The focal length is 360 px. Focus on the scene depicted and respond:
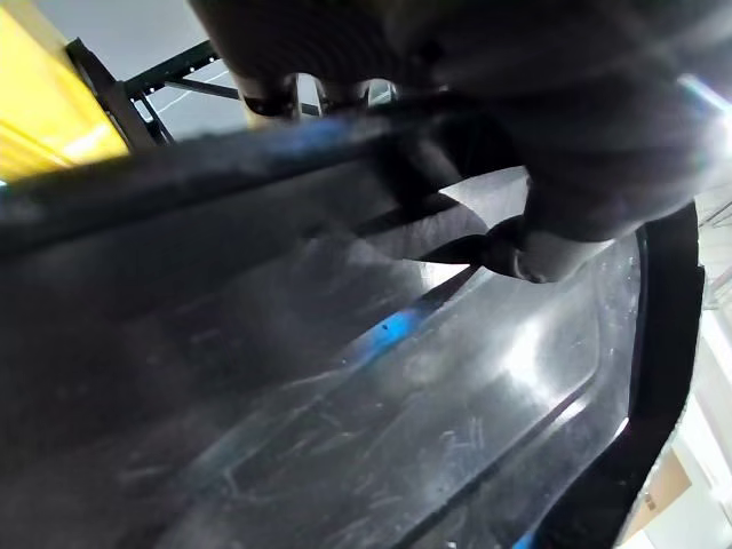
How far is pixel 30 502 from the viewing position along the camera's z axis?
0.211ft

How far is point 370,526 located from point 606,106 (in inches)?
6.16

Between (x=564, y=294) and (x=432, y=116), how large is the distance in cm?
9.8

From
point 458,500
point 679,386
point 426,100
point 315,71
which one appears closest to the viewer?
point 315,71

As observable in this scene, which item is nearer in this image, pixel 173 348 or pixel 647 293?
pixel 173 348

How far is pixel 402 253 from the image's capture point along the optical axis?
9.8cm

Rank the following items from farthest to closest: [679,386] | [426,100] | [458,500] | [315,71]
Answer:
1. [679,386]
2. [458,500]
3. [426,100]
4. [315,71]

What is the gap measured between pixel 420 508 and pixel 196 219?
14.9 cm

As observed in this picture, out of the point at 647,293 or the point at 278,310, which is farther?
the point at 647,293

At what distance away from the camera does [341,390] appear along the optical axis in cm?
9.1

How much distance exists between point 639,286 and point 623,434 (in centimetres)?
8.0

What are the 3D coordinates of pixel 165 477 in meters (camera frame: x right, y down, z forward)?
(-0.043, 0.038, 0.073)

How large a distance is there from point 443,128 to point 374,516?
0.14 meters

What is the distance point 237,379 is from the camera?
7.6 cm

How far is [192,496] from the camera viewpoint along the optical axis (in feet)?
0.25

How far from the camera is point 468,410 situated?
123 millimetres

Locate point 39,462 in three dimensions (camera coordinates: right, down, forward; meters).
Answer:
(-0.061, 0.031, 0.065)

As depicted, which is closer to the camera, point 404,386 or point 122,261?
point 122,261

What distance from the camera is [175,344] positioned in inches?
2.89

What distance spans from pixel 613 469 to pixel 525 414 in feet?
0.26

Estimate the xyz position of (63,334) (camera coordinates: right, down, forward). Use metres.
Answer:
(-0.055, 0.007, 0.064)

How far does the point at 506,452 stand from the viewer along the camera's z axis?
0.14 metres

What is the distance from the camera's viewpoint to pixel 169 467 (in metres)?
0.07
